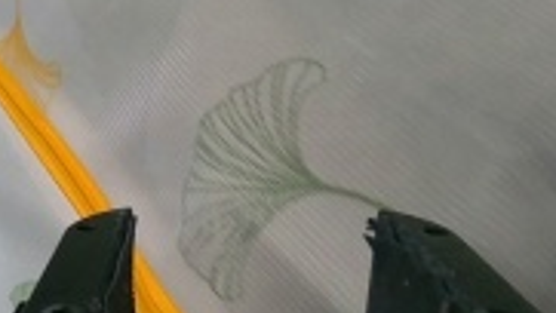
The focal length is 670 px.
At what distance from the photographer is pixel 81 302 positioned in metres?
0.07

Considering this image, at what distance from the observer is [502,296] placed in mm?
73

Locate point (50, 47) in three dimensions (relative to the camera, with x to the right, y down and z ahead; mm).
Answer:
(-78, -38, 225)

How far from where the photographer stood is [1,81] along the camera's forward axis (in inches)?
8.98

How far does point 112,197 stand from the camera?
19.7cm

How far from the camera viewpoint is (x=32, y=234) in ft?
0.70

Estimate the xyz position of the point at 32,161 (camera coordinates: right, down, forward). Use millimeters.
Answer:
(-82, 1, 216)

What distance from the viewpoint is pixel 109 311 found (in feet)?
0.25

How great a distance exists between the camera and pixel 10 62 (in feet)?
0.76

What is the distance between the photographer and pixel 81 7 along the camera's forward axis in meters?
0.22

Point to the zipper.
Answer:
(152, 289)
